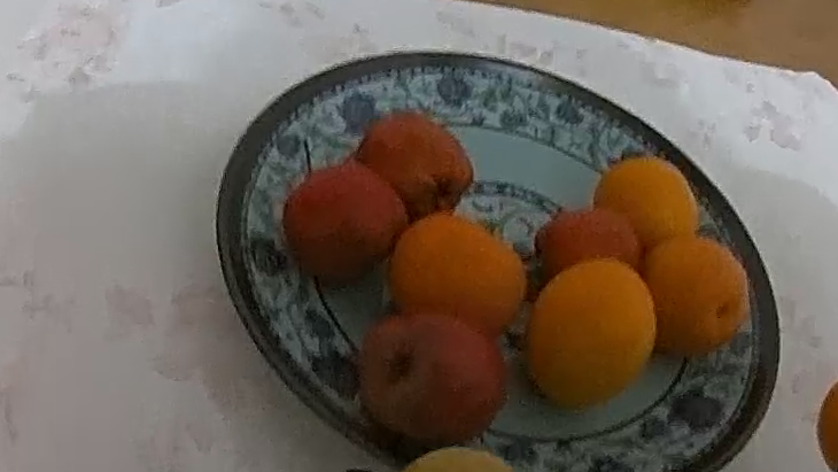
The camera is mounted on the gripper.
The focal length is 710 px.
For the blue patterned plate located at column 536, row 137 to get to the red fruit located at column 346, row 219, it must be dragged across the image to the left.
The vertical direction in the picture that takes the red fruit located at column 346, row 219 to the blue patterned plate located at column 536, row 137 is up.
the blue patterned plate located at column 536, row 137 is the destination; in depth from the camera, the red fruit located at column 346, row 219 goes farther
